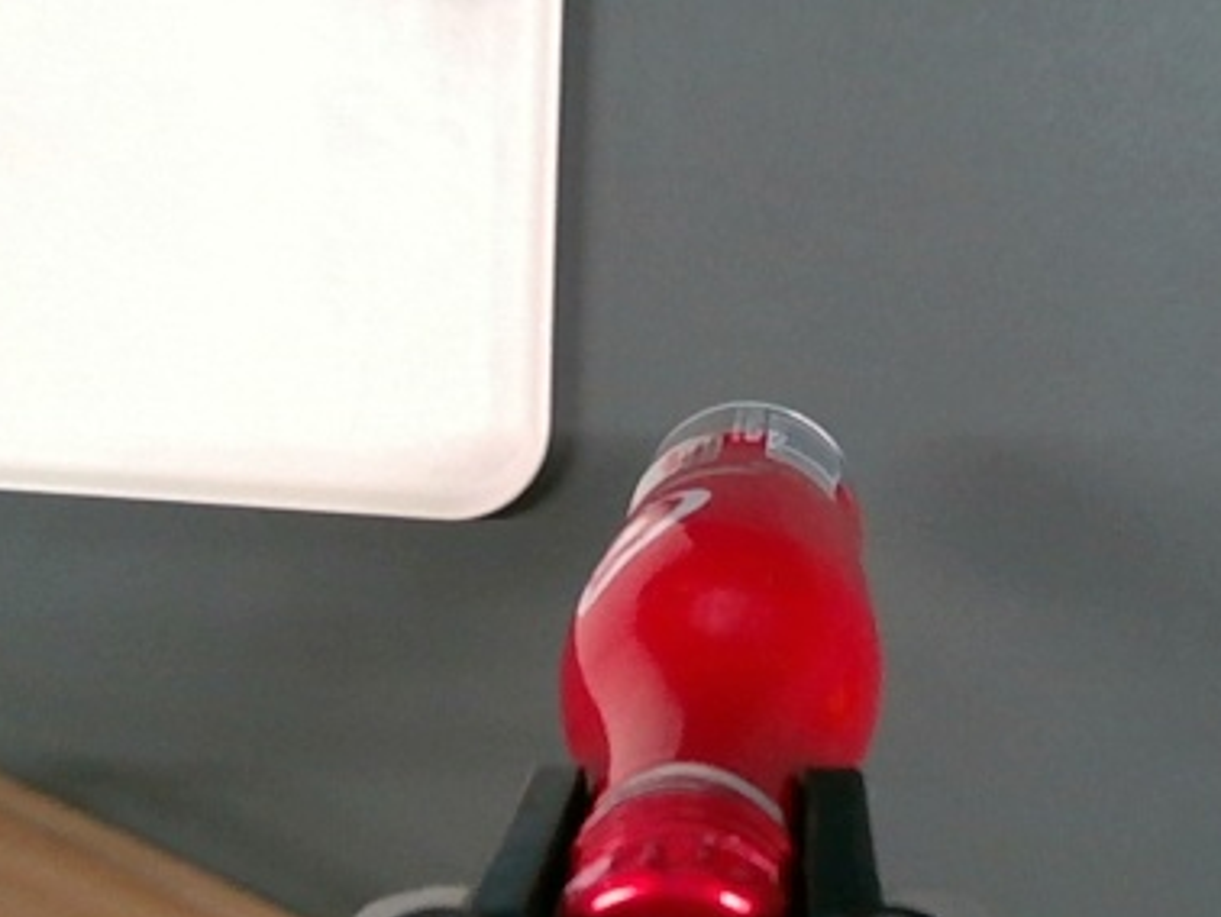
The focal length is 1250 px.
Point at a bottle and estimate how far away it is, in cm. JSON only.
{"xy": [721, 666], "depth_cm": 16.4}
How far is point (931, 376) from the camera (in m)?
0.435
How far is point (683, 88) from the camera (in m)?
0.420
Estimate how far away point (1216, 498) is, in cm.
44.2
